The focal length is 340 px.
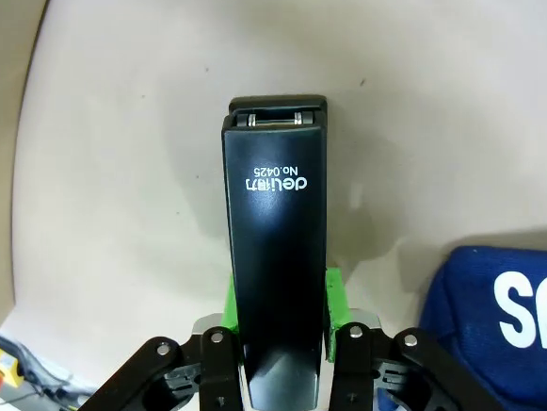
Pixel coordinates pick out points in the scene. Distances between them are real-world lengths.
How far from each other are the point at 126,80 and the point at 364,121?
0.287 ft

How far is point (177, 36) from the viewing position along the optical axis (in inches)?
4.09

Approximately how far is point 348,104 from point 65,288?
0.598 feet

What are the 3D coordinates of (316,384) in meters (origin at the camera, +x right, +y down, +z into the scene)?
(0.017, 0.069, 0.121)

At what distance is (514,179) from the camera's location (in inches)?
4.71

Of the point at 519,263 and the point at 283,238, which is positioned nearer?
the point at 283,238

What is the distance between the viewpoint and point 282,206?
9.3cm

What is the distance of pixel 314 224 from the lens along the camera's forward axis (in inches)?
3.74

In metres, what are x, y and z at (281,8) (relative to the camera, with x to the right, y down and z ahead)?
(0.003, -0.063, 0.098)

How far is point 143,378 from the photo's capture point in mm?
82

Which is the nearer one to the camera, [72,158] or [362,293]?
[72,158]

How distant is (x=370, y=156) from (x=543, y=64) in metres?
0.083

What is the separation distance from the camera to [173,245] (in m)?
0.149

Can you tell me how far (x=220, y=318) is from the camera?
117mm

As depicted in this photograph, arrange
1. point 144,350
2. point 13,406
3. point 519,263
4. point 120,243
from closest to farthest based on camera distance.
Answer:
point 144,350 < point 519,263 < point 120,243 < point 13,406

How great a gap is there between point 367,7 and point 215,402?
125mm

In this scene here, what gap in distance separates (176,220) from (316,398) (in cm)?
9.5

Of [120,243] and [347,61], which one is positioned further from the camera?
[120,243]

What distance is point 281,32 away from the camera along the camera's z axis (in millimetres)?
102

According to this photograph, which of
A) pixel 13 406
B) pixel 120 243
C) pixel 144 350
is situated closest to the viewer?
pixel 144 350

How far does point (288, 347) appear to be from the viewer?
0.366ft

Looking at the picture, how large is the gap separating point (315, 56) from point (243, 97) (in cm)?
2.8

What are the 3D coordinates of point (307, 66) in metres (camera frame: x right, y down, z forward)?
(0.011, -0.046, 0.107)
